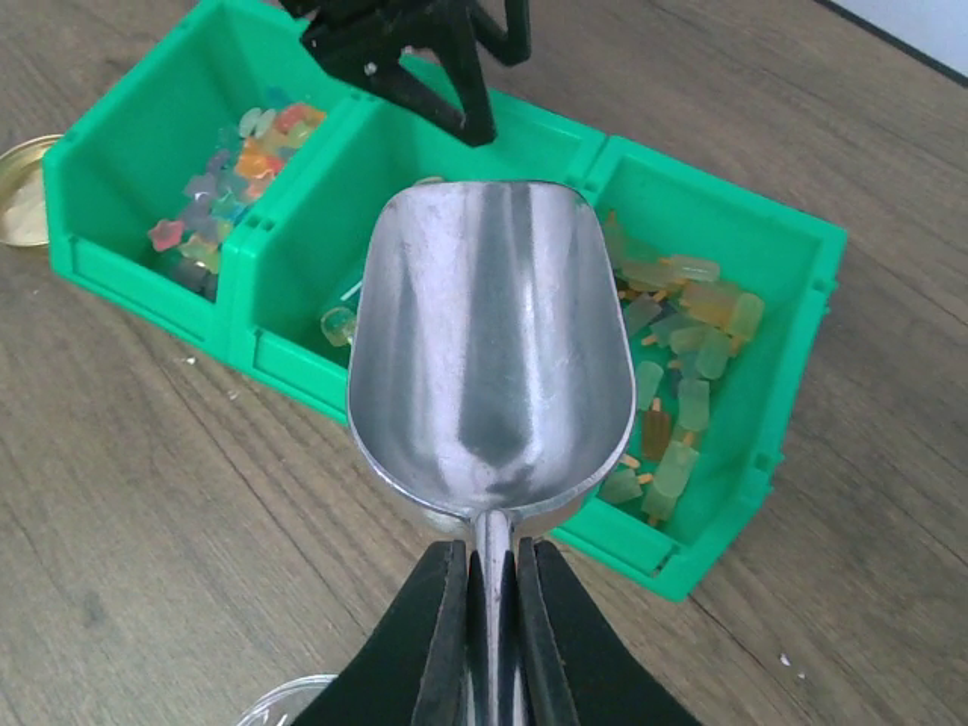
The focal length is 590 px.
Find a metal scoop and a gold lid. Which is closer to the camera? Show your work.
Metal scoop: pixel (492, 401), depth ≈ 12.2 cm
Gold lid: pixel (24, 174), depth ≈ 38.2 cm
Compare the depths: 12.2 < 38.2
Answer: metal scoop
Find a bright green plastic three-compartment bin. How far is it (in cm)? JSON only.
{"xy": [118, 170], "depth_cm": 31.8}
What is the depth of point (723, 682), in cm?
26.9
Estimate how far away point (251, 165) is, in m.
0.362
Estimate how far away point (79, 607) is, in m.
0.283
